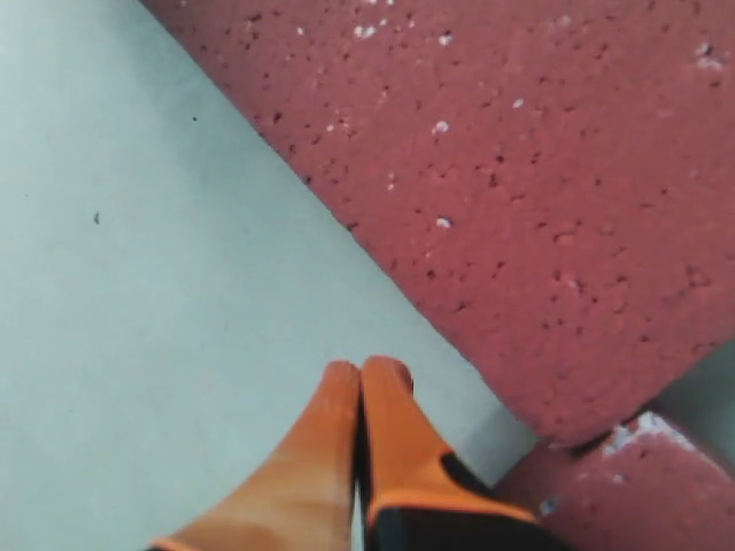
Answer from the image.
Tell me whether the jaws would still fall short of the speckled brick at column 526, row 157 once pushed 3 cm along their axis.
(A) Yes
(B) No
(B)
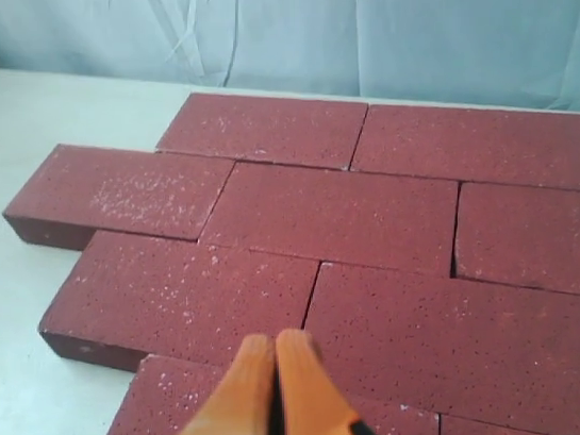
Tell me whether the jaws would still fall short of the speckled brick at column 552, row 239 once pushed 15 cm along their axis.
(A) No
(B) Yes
(B)
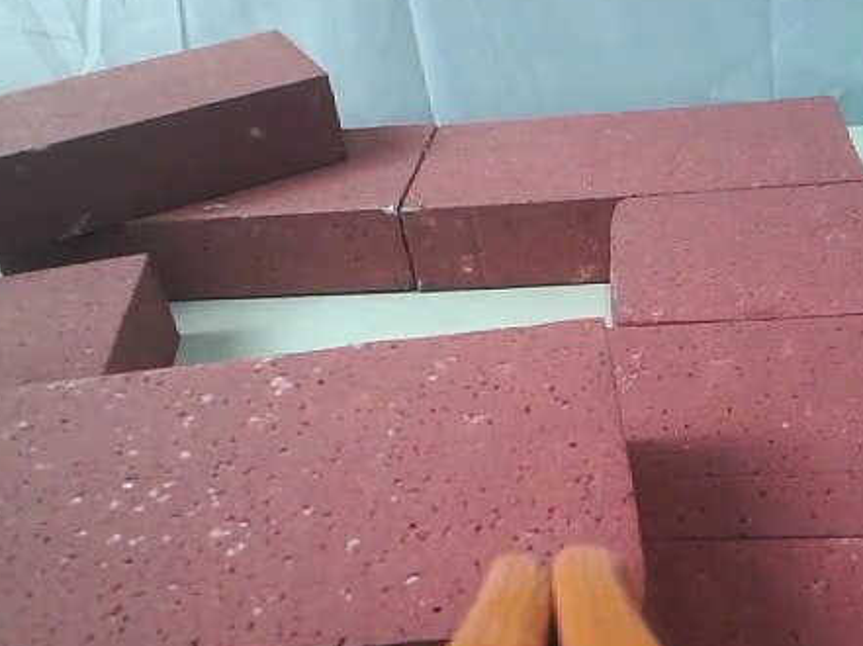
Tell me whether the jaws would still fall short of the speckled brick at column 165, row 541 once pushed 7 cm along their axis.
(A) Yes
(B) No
(A)
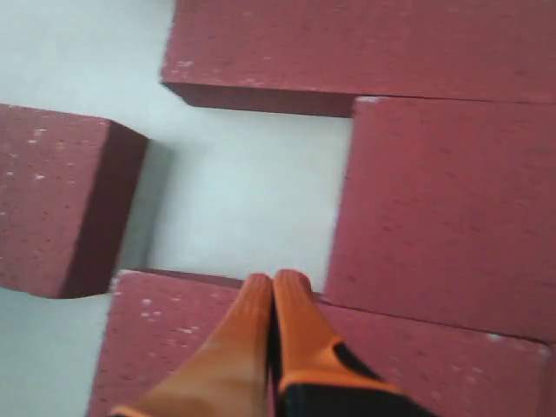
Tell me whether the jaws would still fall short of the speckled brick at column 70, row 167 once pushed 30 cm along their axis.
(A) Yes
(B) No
(B)
